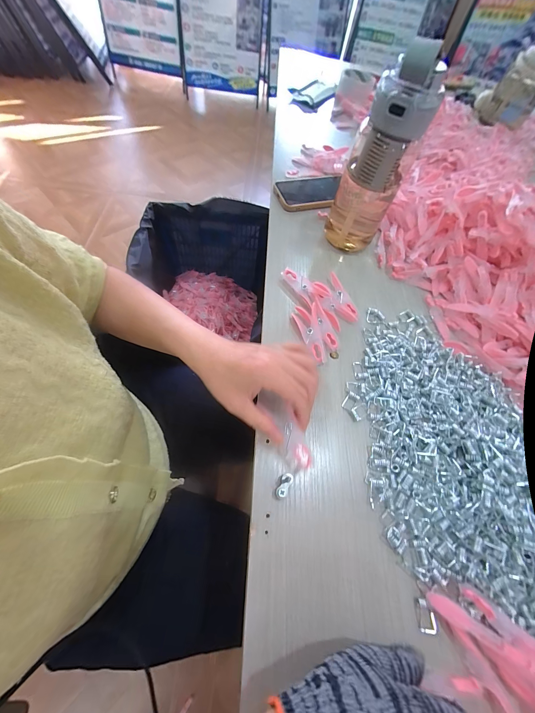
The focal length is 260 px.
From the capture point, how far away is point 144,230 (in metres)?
0.890

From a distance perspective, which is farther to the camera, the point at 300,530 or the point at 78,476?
the point at 300,530

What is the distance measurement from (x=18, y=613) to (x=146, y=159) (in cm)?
218.8

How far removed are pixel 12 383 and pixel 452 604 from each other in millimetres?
378

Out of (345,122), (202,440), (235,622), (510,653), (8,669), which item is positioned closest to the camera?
(8,669)

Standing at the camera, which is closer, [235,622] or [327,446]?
[327,446]

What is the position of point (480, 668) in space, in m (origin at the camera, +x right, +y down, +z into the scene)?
(0.172, 0.252, 0.213)

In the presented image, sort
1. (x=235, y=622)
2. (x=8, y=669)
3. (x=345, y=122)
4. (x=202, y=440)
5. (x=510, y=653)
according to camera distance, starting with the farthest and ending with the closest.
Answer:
1. (x=345, y=122)
2. (x=202, y=440)
3. (x=235, y=622)
4. (x=510, y=653)
5. (x=8, y=669)

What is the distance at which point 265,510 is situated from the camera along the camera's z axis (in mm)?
256

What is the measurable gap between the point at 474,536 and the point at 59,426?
14.58 inches

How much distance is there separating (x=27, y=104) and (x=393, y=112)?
2.764 meters

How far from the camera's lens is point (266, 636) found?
0.211m

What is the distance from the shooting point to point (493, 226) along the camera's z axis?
15.40 inches

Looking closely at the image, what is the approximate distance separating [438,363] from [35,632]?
0.439 m

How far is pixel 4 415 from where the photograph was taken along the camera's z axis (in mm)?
156

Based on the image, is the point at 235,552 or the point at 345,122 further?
the point at 345,122

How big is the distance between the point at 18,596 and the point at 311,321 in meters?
0.342

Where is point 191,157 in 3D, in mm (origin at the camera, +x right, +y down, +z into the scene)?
(-472, -1245, 1645)

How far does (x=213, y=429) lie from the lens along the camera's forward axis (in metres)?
0.499

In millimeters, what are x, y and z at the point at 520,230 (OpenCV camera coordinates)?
(348, -174, 361)

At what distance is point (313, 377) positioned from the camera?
0.260m

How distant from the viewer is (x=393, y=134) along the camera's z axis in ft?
0.951

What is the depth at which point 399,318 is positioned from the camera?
0.378 meters
